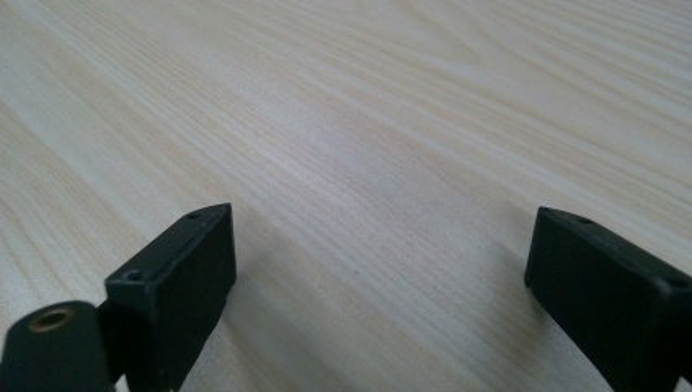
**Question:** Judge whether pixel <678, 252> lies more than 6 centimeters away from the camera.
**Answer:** Yes

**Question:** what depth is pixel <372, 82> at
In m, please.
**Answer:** Roughly 0.139 meters

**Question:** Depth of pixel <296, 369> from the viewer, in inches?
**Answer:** Roughly 3.6 inches

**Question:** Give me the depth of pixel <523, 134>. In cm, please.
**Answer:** Roughly 12.6 centimeters

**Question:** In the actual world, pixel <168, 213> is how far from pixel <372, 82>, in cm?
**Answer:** Roughly 8.7 centimeters

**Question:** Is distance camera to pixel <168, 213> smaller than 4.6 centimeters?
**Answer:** No

